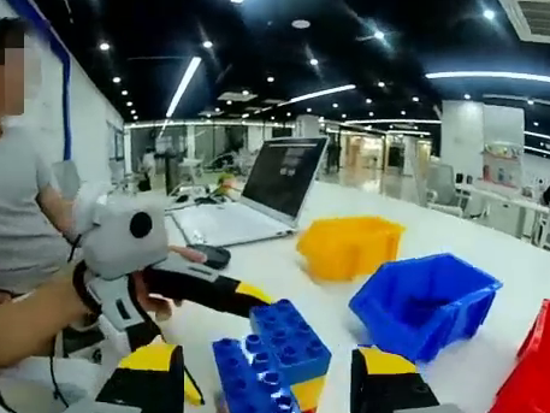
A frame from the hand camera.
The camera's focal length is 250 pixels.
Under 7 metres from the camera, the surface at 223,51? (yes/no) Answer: Yes
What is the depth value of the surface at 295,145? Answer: 0.71 metres
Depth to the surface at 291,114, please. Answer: 5.52 metres
